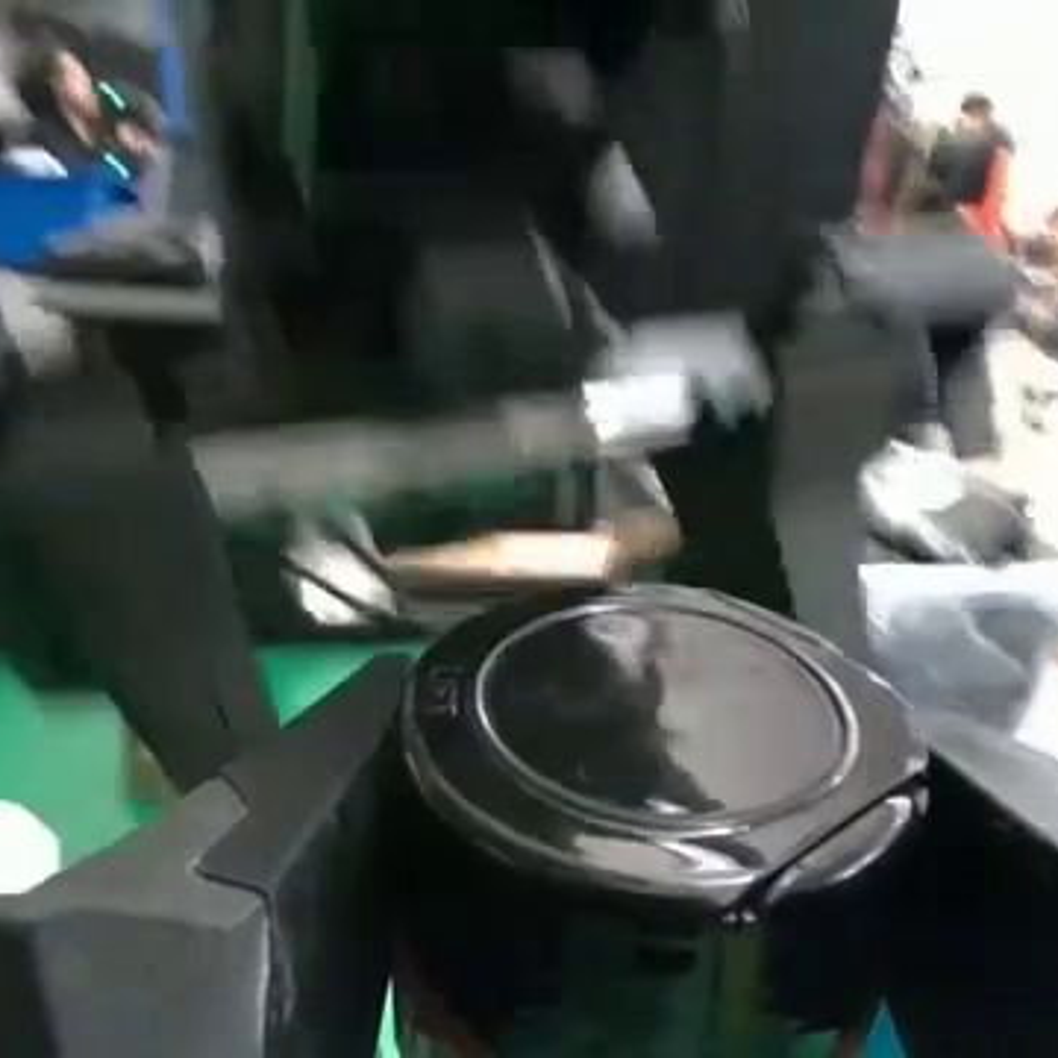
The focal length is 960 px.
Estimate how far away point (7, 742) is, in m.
0.471
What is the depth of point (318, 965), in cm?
7.1
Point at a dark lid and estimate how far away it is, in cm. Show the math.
Pixel: (653, 739)
Edges: (409, 694), (900, 783)
Size in pixels = √((900 − 409)² + (783 − 694)²) = 499 px
True size ≈ 4.1 cm
Distance from the camera = focal length × true size / size in pixels = 960 × 4.1 / 499 = 7.9 cm
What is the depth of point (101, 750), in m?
0.473
